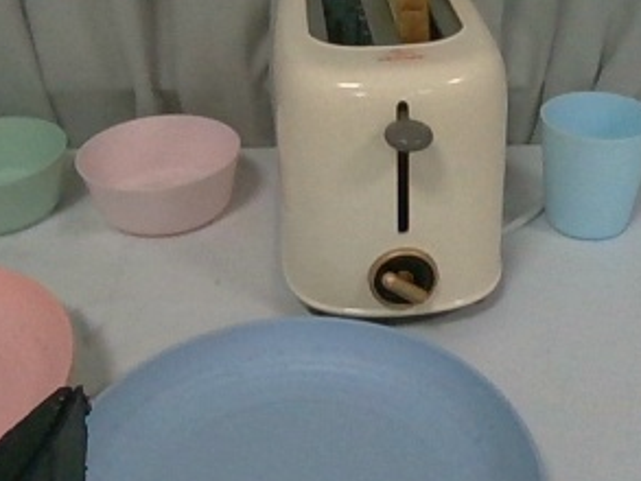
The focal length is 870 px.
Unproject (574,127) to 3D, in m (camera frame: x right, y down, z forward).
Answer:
(0.179, -0.079, 0.606)

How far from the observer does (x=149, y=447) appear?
438 millimetres

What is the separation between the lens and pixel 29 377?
0.48 metres

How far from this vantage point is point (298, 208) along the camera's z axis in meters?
0.50

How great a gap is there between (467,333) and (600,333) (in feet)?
0.26

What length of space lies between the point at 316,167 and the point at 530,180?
9.83 inches

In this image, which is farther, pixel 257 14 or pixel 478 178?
pixel 257 14

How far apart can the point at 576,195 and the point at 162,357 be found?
0.29 m

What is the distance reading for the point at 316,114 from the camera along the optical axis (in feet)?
1.50

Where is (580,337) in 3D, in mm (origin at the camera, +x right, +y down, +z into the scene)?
(153, 57, 511)

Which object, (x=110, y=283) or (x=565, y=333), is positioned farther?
(x=110, y=283)

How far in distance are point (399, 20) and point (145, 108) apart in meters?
0.26

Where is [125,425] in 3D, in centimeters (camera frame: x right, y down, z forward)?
(-9.7, 9.2, 44.2)

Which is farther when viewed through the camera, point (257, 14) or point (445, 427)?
point (257, 14)

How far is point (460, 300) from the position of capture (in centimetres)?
51.1

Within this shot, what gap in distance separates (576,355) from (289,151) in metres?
0.20

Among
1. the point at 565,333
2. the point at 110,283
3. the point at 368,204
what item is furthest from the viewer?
the point at 110,283

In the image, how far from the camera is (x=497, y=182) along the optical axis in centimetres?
49.4

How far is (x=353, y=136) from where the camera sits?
0.45 metres

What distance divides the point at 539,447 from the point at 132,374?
21.1 centimetres

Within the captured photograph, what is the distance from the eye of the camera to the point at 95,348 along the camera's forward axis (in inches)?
20.48

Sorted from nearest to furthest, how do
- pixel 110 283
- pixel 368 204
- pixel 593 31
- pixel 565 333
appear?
1. pixel 368 204
2. pixel 565 333
3. pixel 110 283
4. pixel 593 31

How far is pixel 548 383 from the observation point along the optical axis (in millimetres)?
481
